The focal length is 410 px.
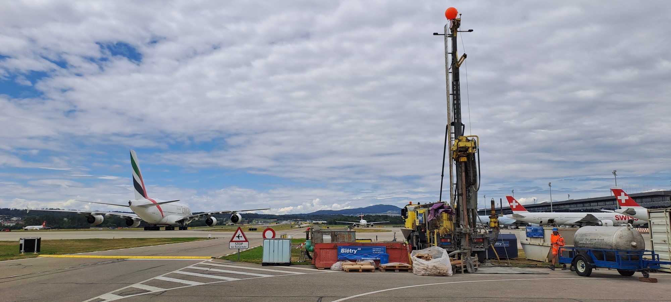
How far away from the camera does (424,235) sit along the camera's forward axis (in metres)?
20.4

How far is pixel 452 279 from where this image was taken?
13781 millimetres

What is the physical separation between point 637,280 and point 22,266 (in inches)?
926

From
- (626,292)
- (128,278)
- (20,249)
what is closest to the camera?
(626,292)

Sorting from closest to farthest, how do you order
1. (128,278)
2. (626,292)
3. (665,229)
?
1. (626,292)
2. (128,278)
3. (665,229)

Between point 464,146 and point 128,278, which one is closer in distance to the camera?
point 128,278

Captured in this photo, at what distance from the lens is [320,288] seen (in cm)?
1146

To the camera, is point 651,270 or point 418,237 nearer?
point 651,270

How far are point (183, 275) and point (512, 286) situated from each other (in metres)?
10.7

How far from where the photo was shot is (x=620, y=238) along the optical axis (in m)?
14.0

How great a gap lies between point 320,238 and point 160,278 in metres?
8.50

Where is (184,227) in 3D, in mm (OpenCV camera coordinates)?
(-23712, 12001, 63844)

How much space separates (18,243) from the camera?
111 feet

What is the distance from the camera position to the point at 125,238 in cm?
4128

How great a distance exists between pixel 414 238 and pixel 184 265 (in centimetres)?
1150

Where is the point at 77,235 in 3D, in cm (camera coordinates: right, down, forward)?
(-2994, 984, 4716)

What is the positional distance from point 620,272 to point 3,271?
2288 centimetres

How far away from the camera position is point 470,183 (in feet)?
62.4

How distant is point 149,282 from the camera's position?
12.4 m

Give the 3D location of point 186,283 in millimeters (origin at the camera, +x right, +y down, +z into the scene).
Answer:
(-4515, 4016, 12320)

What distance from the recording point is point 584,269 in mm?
14719

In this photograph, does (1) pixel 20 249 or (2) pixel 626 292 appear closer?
(2) pixel 626 292

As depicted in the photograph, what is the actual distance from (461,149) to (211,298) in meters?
12.9
